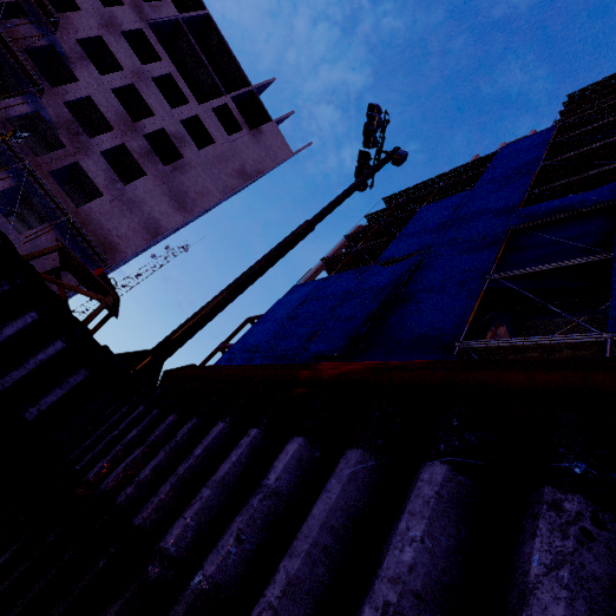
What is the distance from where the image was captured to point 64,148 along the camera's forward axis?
2805cm

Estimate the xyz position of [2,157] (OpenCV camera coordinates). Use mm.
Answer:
(-19948, -9914, 24270)

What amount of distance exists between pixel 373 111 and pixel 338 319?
9406mm

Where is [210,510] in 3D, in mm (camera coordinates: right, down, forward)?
(-617, 1271, 2490)

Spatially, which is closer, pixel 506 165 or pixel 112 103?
pixel 506 165

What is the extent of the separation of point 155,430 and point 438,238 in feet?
63.7

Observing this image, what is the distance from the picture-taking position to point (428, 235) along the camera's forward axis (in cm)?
2198

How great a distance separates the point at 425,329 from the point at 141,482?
12.3 metres

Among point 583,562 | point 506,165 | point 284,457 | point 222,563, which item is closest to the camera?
point 583,562

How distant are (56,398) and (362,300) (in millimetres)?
14997

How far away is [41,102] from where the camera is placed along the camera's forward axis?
25997 millimetres

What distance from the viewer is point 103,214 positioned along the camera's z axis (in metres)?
27.9

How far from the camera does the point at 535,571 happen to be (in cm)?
125

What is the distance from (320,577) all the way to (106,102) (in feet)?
118

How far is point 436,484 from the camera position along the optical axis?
1.69 m

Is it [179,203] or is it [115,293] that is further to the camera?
[179,203]

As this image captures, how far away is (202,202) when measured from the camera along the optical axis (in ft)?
109

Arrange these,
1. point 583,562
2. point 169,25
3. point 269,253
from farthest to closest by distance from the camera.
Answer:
point 169,25 → point 269,253 → point 583,562

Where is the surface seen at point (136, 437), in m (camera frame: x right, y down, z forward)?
(-1.83, 1.36, 4.13)

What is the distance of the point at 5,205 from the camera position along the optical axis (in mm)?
28475

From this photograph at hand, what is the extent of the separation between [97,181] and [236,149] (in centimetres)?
1376

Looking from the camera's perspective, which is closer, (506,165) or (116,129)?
(506,165)

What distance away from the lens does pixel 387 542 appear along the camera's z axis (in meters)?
1.68
